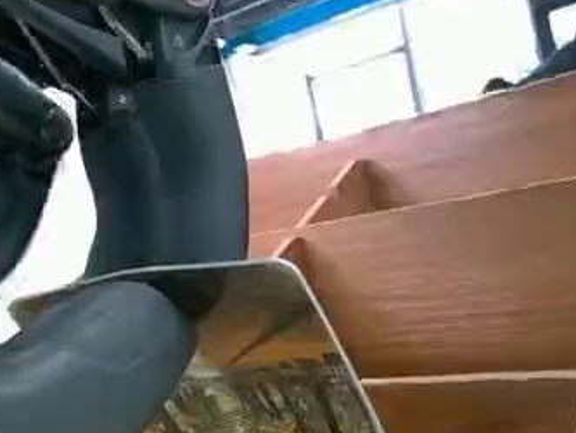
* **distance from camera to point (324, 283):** 9.9 in
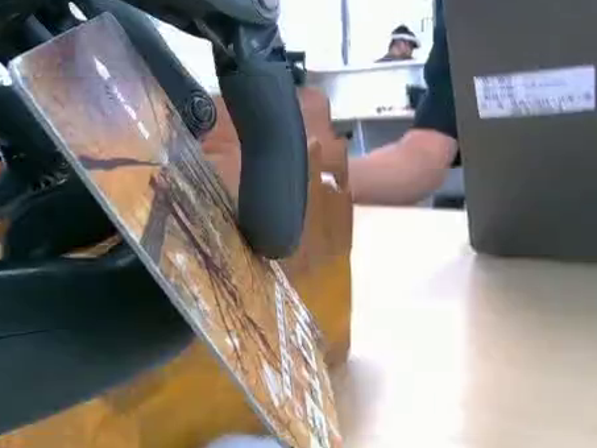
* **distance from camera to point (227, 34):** 5.3 in
